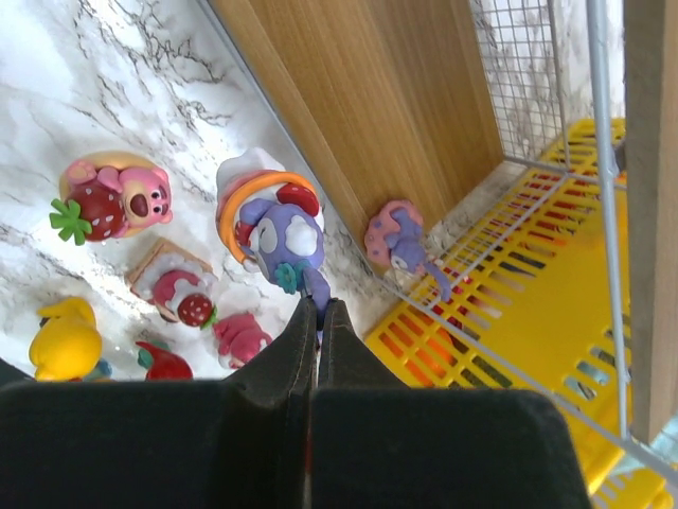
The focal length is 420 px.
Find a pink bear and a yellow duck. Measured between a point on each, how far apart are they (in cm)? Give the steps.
Pink bear: pixel (241, 338), depth: about 31.9 cm
Yellow duck: pixel (65, 352), depth: about 24.3 cm
Difference across the image: about 8.6 cm
Depth difference = 31.9 - 24.3 = 7.6 cm
Straight-line distance = sqrt(difference across the image^2 + depth difference^2) = sqrt(8.6^2 + 7.6^2) = 11.5 cm
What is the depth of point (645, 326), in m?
0.150
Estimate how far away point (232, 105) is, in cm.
28.7
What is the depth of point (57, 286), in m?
0.272
